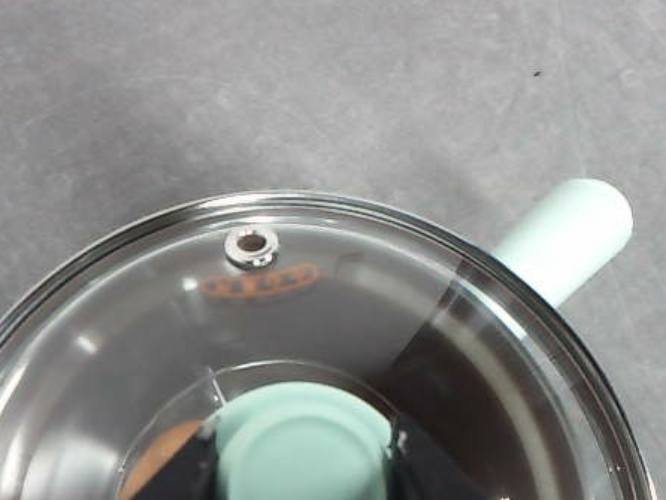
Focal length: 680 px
Looking through the camera, pixel (662, 123) is about 42.4 centimeters away.
As far as I can tell, pixel (285, 267) is 17.7 centimeters from the camera.
The estimated distance from pixel (621, 112) to pixel (178, 12) is 27.9 centimeters.
From the viewpoint of this photo, pixel (656, 21) is 46.3 centimeters away.
Pixel (187, 166) lies at roughly 37.8 centimeters from the camera.
As the crow flies, pixel (191, 464) to pixel (662, 123) is 40.5 centimeters.
